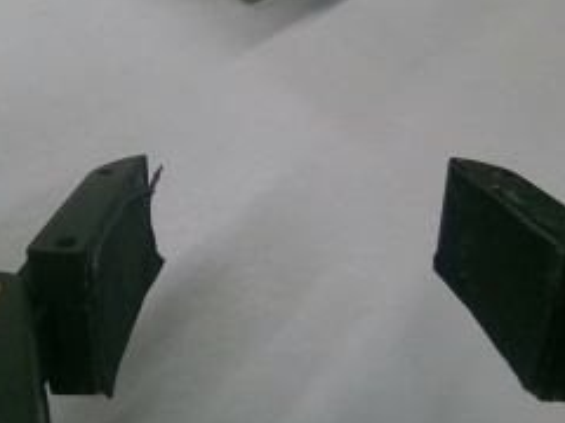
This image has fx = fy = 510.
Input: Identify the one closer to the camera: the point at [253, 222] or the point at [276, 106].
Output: The point at [253, 222]
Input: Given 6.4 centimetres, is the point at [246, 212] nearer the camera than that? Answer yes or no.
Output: No
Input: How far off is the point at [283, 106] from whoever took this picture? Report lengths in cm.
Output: Approximately 17.4 centimetres
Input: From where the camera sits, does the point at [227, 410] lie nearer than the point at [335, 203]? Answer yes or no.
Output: Yes
